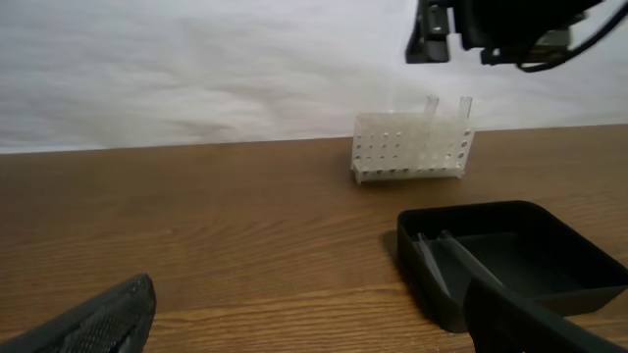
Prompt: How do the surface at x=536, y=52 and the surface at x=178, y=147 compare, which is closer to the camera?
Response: The surface at x=536, y=52.

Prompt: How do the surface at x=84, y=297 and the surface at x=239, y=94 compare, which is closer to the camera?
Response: The surface at x=84, y=297.

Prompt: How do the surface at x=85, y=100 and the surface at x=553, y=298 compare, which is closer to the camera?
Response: The surface at x=553, y=298.

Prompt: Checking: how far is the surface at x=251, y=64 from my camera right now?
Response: 56.0cm.

